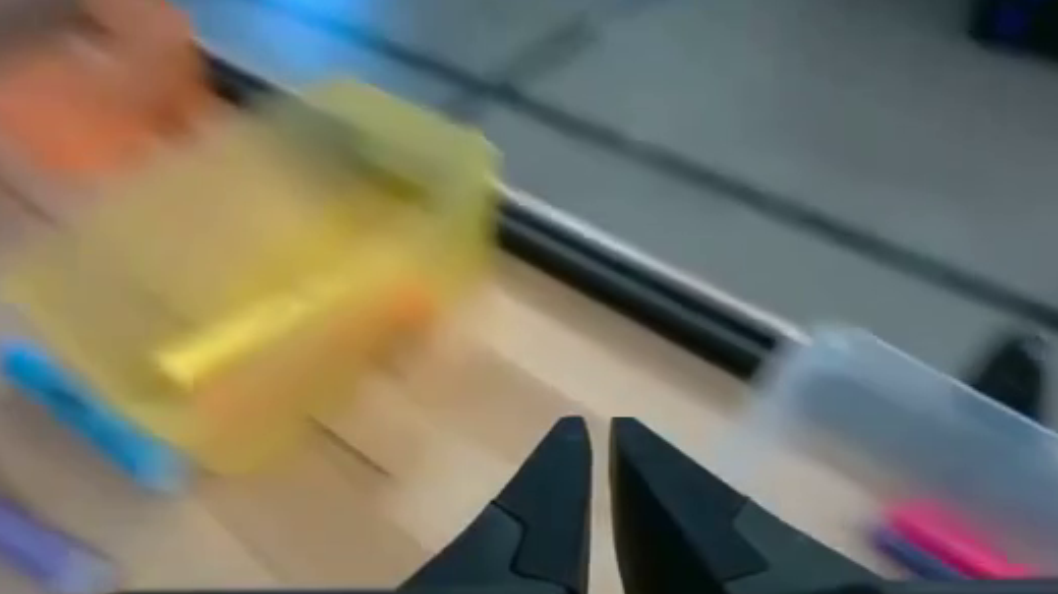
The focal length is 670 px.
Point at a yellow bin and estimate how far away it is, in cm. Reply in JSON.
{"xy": [287, 245], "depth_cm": 36.5}
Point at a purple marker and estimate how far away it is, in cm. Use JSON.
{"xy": [60, 564], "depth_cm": 23.8}
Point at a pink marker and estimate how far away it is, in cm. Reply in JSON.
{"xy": [924, 523], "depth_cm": 23.6}
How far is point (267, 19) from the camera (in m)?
2.373
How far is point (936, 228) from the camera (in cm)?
155.0
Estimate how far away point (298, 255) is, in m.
0.360
